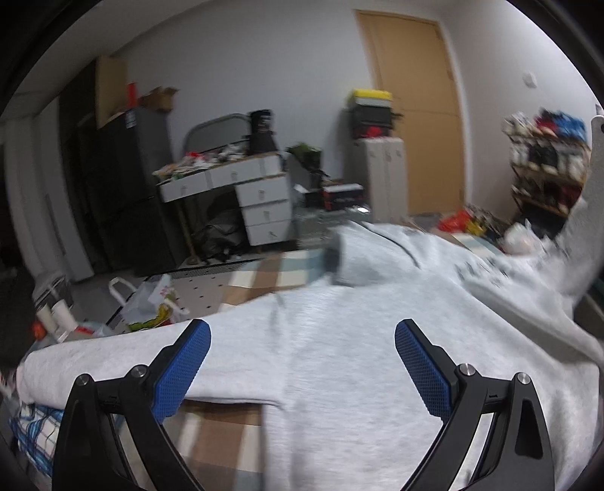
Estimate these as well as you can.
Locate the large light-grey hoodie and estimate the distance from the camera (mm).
339,340, 316 mm
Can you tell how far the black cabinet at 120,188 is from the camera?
roughly 1378 mm
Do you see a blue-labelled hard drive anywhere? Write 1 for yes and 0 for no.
0
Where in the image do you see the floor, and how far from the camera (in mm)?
202,293, 1340 mm
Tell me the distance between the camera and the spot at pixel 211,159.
roughly 1471 mm
